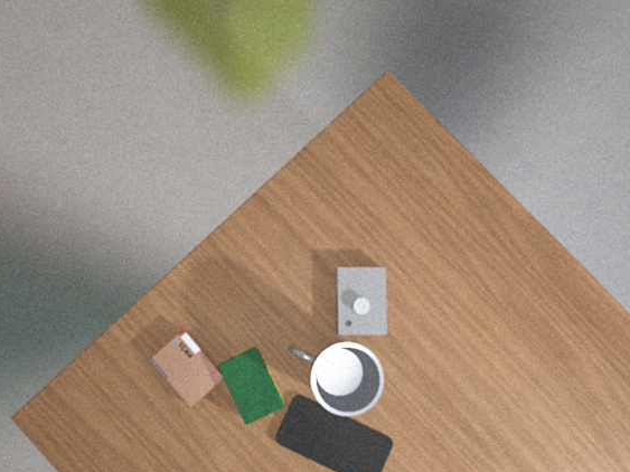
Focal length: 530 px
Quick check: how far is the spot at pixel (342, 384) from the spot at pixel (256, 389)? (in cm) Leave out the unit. 12.8
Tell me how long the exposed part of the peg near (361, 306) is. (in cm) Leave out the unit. 1.0
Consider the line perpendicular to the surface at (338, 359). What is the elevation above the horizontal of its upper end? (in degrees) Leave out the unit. 90
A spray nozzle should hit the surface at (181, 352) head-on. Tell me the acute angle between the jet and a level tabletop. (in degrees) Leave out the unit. 90
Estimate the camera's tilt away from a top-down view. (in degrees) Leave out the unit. 10
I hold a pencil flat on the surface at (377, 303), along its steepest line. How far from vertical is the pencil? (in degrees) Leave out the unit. 90
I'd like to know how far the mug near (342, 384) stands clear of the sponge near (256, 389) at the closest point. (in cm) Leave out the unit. 4.0
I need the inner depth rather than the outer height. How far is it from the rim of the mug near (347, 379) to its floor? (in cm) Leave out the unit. 8.7
